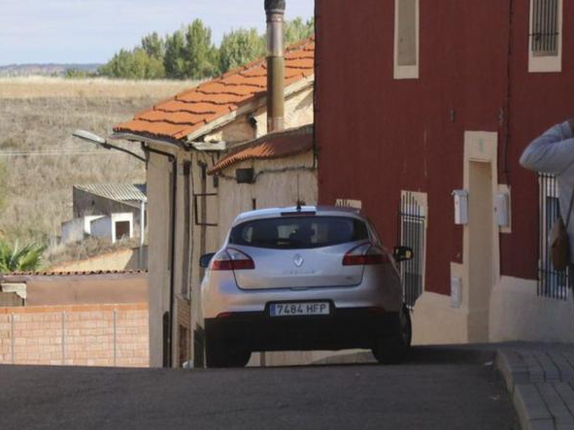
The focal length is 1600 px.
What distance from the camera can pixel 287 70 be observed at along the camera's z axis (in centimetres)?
3154

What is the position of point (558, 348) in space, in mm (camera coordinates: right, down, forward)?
(2351, 1159, 13878)

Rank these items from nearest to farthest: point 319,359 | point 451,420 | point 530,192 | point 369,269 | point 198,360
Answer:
point 451,420
point 369,269
point 530,192
point 319,359
point 198,360

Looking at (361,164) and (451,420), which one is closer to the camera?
(451,420)

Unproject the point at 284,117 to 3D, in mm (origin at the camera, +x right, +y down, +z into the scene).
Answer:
(-54, -1803, 29703)

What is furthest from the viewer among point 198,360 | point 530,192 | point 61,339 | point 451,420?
point 61,339

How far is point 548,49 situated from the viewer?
17561 mm

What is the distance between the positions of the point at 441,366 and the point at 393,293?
1.62 m

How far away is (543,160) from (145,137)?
904 inches

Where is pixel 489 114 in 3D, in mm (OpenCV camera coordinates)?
(2417, -1203, 19111)

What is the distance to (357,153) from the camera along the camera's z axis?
963 inches

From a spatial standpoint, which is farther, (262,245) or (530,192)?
(530,192)

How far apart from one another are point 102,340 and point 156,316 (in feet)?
12.1

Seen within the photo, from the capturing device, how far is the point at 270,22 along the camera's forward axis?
30.1 m

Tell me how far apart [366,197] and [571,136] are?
1570 centimetres

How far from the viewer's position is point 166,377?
1328 centimetres

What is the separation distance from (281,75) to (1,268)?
25.4 m

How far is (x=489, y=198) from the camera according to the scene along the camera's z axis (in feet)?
64.7

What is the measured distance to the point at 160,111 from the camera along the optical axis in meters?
32.6

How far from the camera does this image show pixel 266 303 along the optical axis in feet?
47.6

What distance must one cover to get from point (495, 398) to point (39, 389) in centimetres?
359

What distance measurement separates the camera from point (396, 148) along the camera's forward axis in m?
22.7
